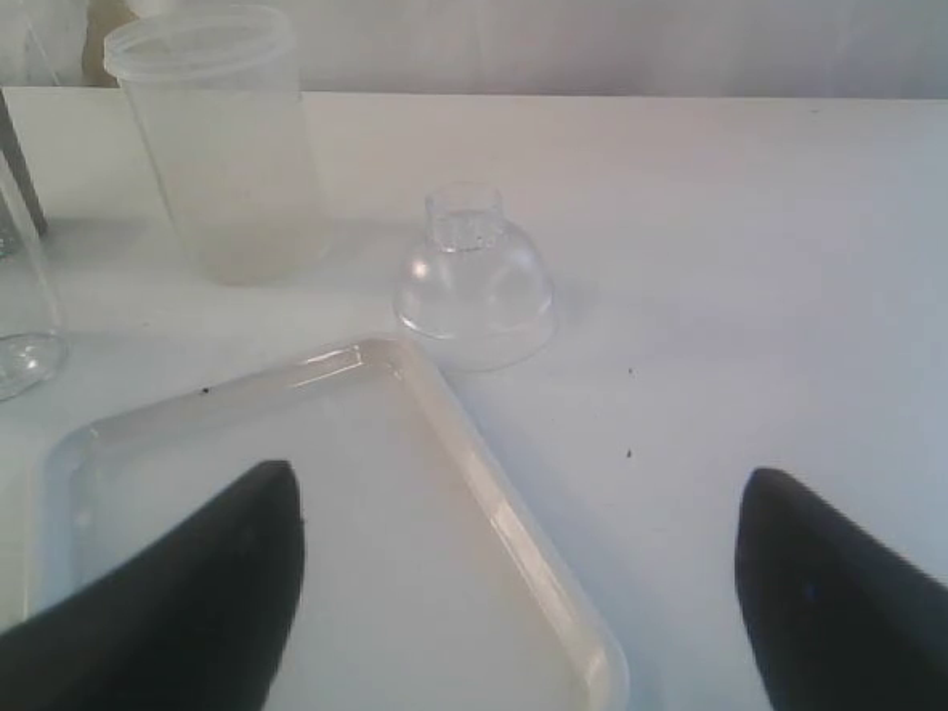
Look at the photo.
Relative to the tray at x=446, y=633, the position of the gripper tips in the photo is higher.
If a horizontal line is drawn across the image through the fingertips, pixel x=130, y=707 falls below it.
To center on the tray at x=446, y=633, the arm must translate left.
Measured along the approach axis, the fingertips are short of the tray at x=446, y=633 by 126 millimetres.
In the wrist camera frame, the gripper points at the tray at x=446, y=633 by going down.
